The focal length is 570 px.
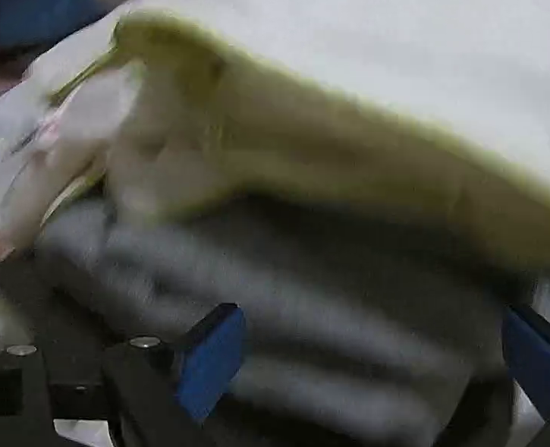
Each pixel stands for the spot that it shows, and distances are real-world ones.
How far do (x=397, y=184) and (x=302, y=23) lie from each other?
0.056 metres

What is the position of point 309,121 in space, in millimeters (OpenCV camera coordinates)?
(9, -27, 148)

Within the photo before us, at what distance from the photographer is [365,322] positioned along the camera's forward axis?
0.179 m

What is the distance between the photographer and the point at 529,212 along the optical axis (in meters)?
0.139

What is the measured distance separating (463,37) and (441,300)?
8.6 cm

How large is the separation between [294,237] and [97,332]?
0.114m

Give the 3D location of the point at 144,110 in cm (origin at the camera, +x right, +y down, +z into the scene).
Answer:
(-4.5, -3.8, 18.8)

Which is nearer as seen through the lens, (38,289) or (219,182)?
(219,182)

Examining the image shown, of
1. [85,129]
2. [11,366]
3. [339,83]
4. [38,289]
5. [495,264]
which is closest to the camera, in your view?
[11,366]

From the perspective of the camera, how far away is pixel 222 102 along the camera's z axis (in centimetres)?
16.3

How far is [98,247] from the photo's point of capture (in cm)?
20.0

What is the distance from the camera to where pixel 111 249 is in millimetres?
195

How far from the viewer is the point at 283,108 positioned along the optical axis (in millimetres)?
148

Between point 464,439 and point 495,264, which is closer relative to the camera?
point 495,264

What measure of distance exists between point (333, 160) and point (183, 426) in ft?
0.335

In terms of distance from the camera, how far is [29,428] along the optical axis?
0.232 feet

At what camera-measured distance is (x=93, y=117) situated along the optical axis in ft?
0.692

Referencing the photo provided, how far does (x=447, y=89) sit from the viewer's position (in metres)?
0.141

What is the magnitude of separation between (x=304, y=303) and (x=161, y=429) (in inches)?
4.23

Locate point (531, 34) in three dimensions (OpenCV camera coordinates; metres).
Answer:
(0.089, -0.066, 0.176)

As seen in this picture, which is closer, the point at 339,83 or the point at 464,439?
the point at 339,83

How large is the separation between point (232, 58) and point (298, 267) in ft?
0.242

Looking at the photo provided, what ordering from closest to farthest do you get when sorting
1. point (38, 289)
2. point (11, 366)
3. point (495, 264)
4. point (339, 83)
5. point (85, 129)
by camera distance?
point (11, 366) < point (339, 83) < point (495, 264) < point (85, 129) < point (38, 289)
